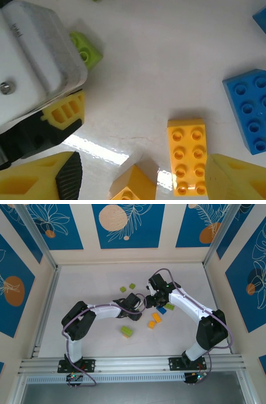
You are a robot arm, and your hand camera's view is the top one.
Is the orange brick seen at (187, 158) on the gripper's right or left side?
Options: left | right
right
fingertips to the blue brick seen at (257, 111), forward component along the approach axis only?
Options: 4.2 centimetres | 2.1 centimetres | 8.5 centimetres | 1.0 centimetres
8.5 centimetres
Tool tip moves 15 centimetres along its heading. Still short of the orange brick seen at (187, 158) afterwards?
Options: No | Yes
No
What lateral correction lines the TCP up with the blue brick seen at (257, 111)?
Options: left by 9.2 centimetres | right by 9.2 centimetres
right by 9.2 centimetres
